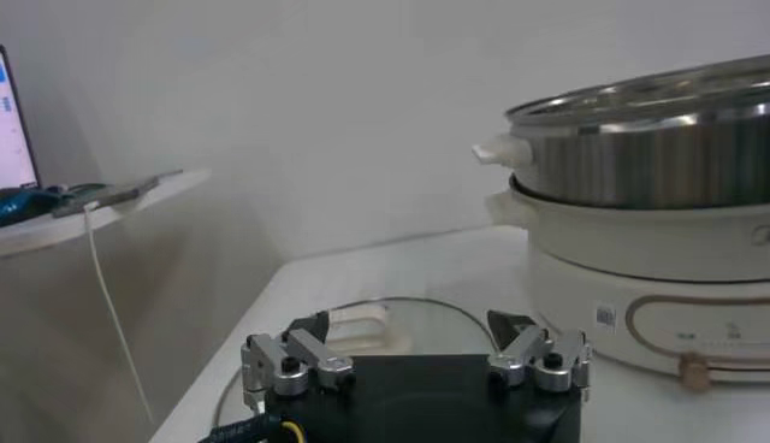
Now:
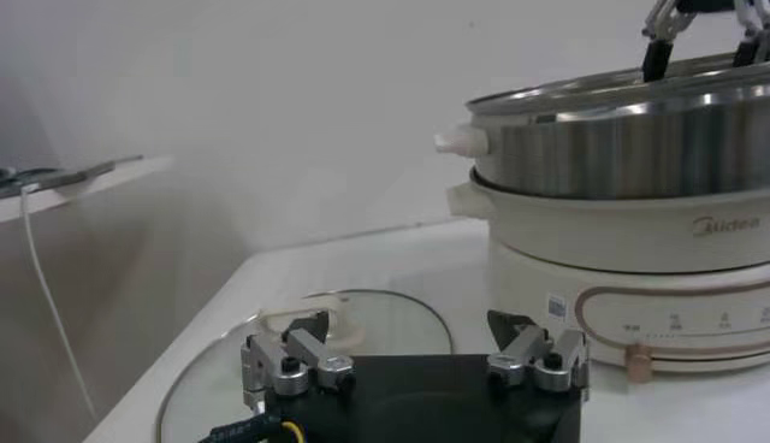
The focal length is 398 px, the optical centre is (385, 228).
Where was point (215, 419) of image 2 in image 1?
hidden
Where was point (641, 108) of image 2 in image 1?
[691, 119]
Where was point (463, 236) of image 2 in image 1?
[497, 241]
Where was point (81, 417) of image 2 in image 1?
[127, 419]
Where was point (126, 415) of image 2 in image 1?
[183, 421]
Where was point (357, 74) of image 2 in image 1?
[388, 83]
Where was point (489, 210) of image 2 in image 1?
[531, 219]
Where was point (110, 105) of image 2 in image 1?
[151, 122]
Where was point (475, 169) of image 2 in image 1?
[515, 177]
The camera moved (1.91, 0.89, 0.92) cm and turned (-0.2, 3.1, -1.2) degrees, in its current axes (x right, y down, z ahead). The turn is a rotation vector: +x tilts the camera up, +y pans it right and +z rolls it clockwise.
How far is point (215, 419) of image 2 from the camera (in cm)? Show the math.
Same point in image 1: hidden, so can't triangulate
Depth by eye ≈ 34.6 cm
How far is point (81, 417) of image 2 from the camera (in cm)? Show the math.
Same point in image 1: (127, 419)
Lens distortion: small
Corrected for the turn = (127, 419) rotated by (0.2, -3.1, 1.2) degrees = (92, 419)
Shift in x = 92 − 81 = 11 px
Pixels from centre = 92 − 385 = -293 px
Depth = (focal length × move right − pixels from centre × move ahead) ÷ shift = (398 × 1.91 − (-293) × 0.92) ÷ 11 = (760.18 − (-269.56)) ÷ 11 = 1029.74 ÷ 11 = 93.6 cm
